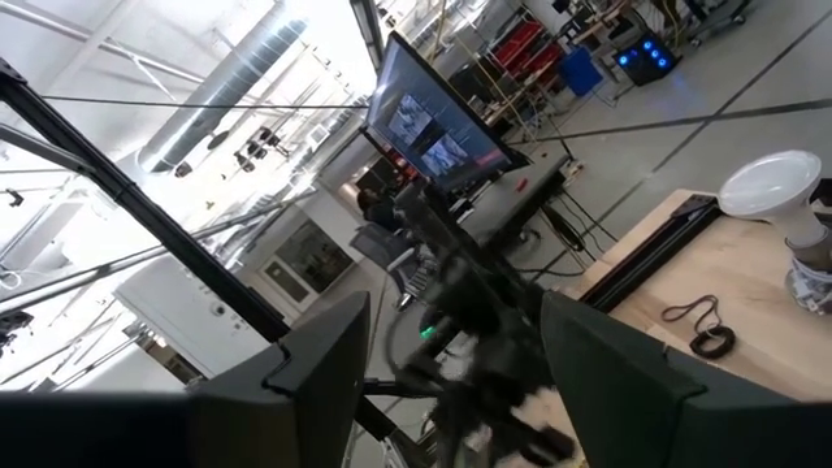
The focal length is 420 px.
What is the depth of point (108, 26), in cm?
253.1
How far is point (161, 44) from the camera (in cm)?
303.1
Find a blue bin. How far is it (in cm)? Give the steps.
Pixel: (579, 72)
Opposite edges: (569, 55), (591, 90)
Size in pixels = sqrt((591 - 569)**2 + (90 - 55)**2) = 41 px
Real size ~ 50.4 cm
Depth = focal length * real size / size in pixels = 420 * 50.4 / 41 = 516.3 cm
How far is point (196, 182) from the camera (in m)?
4.498
